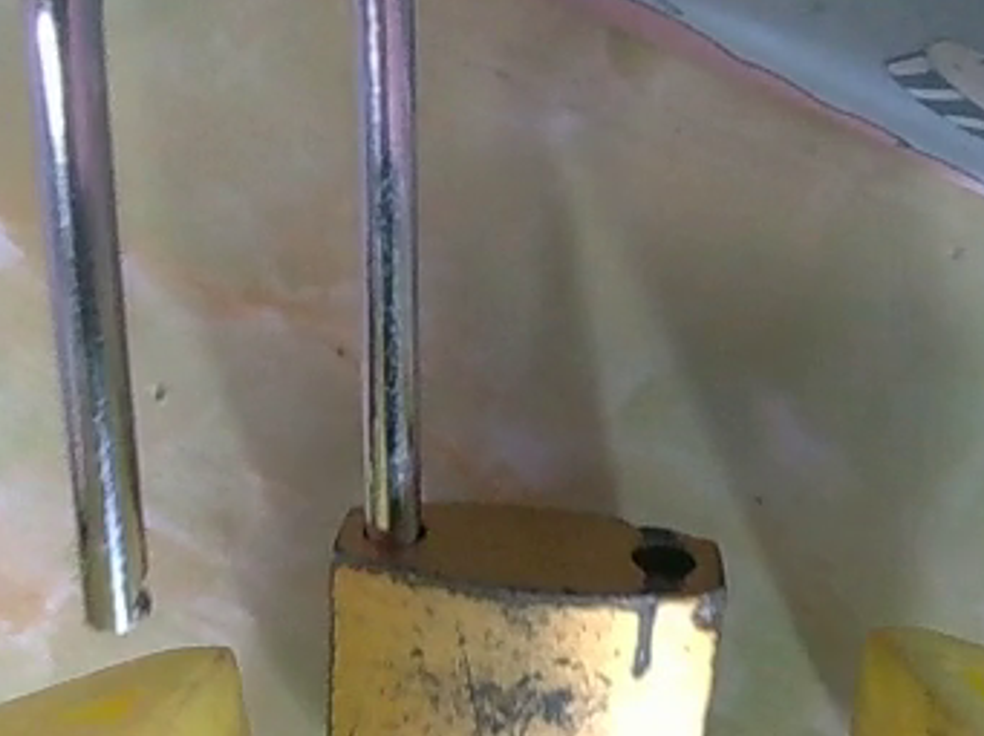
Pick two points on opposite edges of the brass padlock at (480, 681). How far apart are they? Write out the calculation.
Real span ~ 2.9 cm
Edges: (330, 663), (707, 710)
Apparent span = sqrt((707 - 330)**2 + (710 - 663)**2) = 380 px
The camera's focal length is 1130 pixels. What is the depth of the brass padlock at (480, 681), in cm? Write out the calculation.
Distance from the camera = focal length * real span / apparent span = 1130 * 2.9 / 380 = 8.6 cm
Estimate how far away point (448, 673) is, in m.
0.09
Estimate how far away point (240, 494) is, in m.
0.11
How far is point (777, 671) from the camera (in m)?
0.10
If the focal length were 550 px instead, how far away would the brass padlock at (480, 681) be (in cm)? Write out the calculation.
Distance from the camera = focal length * real span / apparent span = 550 * 2.9 / 380 = 4.2 cm
